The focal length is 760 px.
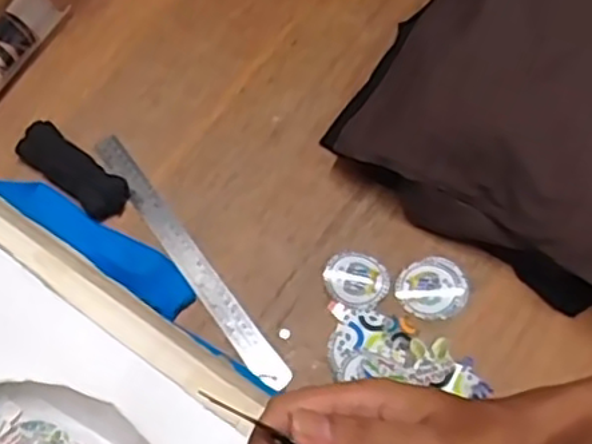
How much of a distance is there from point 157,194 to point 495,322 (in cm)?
37.0

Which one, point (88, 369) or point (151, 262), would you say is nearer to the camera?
point (88, 369)

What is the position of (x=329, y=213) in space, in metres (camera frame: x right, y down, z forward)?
(0.035, -0.009, 0.788)

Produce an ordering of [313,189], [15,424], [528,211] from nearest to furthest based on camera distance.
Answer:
1. [15,424]
2. [528,211]
3. [313,189]

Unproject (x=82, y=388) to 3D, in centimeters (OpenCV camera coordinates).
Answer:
(-16.0, 12.5, 56.4)

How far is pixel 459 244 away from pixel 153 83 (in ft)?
1.248

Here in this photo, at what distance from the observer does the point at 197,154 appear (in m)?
0.819

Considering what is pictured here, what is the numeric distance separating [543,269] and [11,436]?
0.498 metres

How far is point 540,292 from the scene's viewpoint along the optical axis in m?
0.761

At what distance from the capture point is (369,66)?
850 mm

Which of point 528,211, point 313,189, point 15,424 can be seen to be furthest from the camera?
point 313,189

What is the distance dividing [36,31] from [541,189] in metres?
0.565

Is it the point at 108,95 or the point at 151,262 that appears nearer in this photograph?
the point at 151,262

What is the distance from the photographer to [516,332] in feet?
2.465

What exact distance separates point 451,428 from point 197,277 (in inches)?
17.60

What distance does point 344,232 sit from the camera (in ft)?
2.566

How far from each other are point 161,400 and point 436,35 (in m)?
0.482

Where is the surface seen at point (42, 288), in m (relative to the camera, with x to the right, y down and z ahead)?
(-0.196, 0.051, 0.581)

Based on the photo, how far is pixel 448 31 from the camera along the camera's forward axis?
31.66 inches

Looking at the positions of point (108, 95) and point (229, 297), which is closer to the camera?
point (229, 297)

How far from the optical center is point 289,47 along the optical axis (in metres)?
0.872

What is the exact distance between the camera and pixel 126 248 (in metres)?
0.764

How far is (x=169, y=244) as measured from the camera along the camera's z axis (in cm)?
77.3
